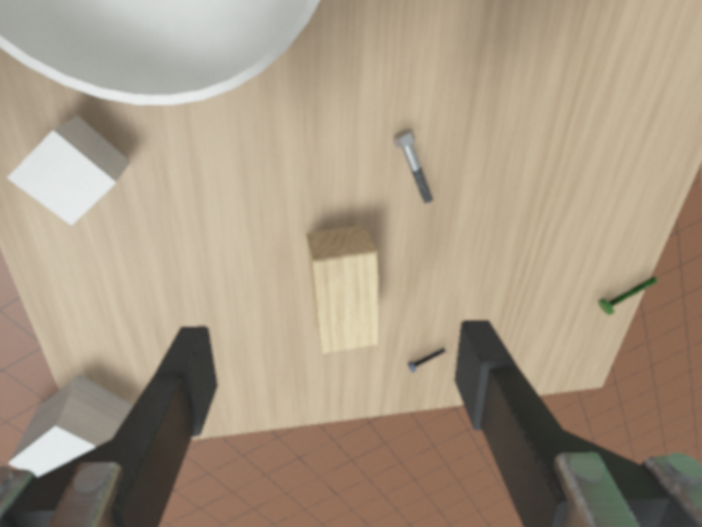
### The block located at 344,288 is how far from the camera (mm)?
218 mm.

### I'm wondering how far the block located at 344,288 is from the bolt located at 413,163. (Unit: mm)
71 mm.

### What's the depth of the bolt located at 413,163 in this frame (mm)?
219 mm.

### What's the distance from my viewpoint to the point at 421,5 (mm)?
191 mm.

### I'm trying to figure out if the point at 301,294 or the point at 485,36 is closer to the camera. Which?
The point at 485,36.

